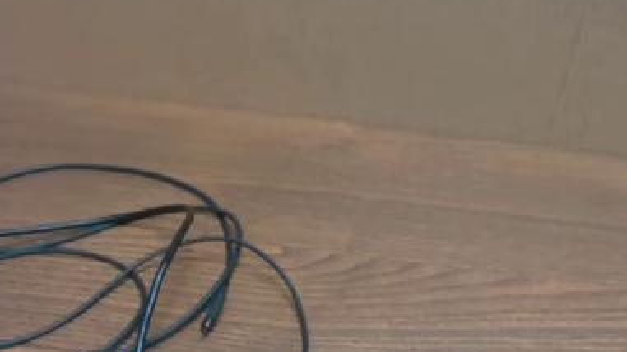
1. Looking at this photo, is the surface at (246,264) farther from the camera than the surface at (591,101)?
1) Yes 2) No
2
2. Depth ordering question: the surface at (553,60) in front of the surface at (486,288) relative to the camera?
1) Yes 2) No
2
3. Distance, the surface at (591,101) to the surface at (486,288)?
1) 1020 millimetres 2) 563 millimetres 3) 1848 millimetres 4) 311 millimetres
4
4. depth check: the surface at (328,245) vs the surface at (249,186), which is farther
1) the surface at (249,186) 2) the surface at (328,245)
1
5. Next, the distance between the surface at (328,245) and the surface at (548,250).
1) 178 millimetres 2) 88 millimetres
1
